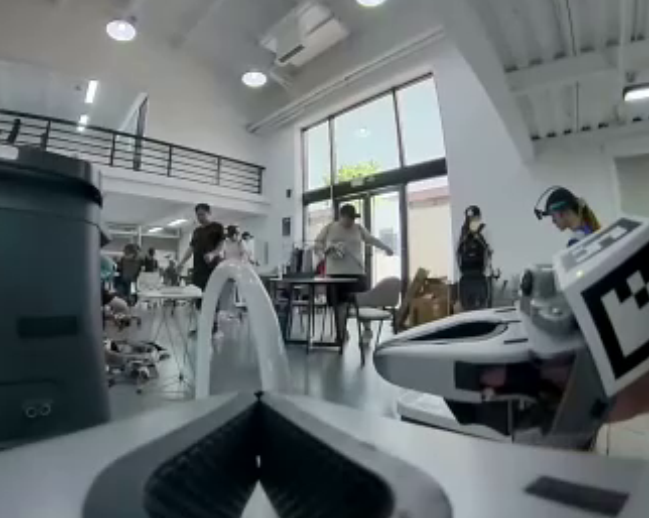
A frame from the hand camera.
quick q: the surface at x=148, y=365 farther from cam than the surface at x=319, y=63?
Answer: Nope.
Need the closer of the surface at x=200, y=23 and the surface at x=363, y=367 to the camera. Reply in plain English.
Answer: Of the surface at x=200, y=23 and the surface at x=363, y=367, nearest the camera position is the surface at x=363, y=367.
So which is further, the surface at x=146, y=210 or the surface at x=285, y=115? Reply in plain English.
Answer: Of the surface at x=146, y=210 and the surface at x=285, y=115, the one farther from the camera is the surface at x=285, y=115.
From the camera, how far is the surface at x=202, y=154? Reply in plain English.
Answer: The surface at x=202, y=154 sits 18.5 ft from the camera.
I need the actual distance from the surface at x=200, y=23 to the surface at x=363, y=367, not the on-screen one. Reply in plain English.
Answer: Measured in 3D, the distance from the surface at x=200, y=23 to the surface at x=363, y=367 is 19.1 ft.
Can you estimate how far the surface at x=146, y=210 is from the surface at x=148, y=365? Reply in plain English.
Answer: The Euclidean distance from the surface at x=148, y=365 to the surface at x=146, y=210 measures 14.1 ft.
